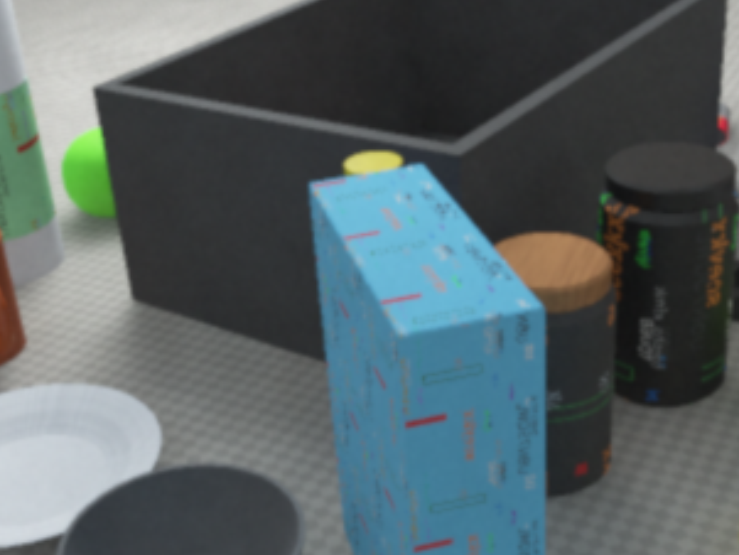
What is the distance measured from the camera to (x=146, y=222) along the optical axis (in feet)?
2.786

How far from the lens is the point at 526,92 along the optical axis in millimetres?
1077

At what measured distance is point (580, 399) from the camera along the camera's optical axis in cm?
62.3

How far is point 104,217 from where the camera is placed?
3.375 feet

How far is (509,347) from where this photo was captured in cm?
43.3

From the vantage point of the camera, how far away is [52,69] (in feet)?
4.781

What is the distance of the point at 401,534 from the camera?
0.482m

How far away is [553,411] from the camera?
2.046ft

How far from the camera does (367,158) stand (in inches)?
24.83

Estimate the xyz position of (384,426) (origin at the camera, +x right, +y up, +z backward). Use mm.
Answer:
(6, -60, -476)
